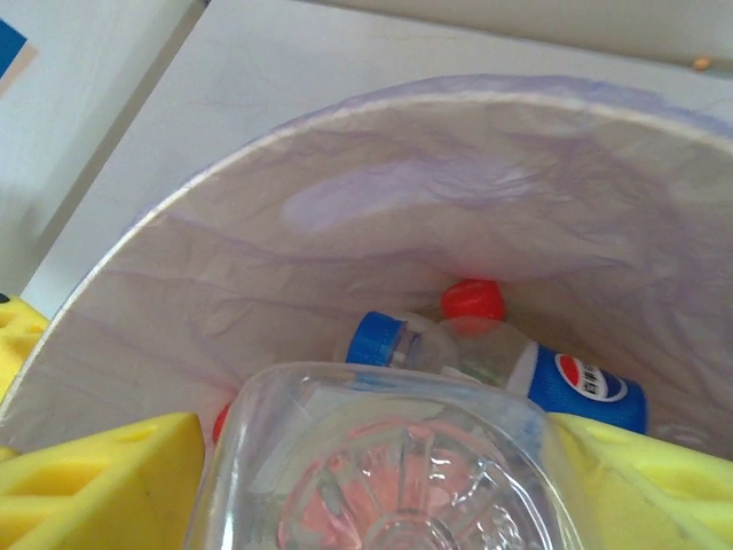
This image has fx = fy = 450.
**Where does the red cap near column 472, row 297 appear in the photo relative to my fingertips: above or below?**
The red cap near column 472, row 297 appears above the fingertips in the photo.

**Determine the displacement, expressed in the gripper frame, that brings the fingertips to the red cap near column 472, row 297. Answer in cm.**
Move the gripper 5.0 centimeters right, 3.7 centimeters down and 12.4 centimeters forward.

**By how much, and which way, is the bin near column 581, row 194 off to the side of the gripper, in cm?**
Around 6.2 centimeters right.

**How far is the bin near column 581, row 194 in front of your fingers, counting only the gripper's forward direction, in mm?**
59 millimeters more.

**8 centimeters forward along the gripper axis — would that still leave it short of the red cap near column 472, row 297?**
yes

